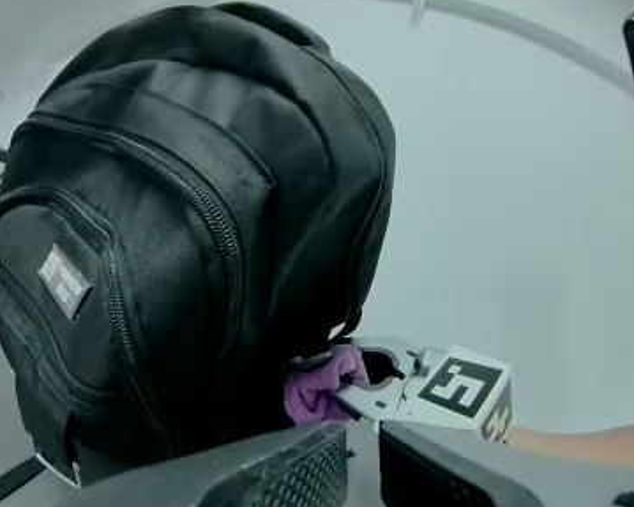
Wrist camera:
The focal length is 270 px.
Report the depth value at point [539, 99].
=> 597 millimeters.
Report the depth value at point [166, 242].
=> 99 millimeters.
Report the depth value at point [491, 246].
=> 635 millimeters.
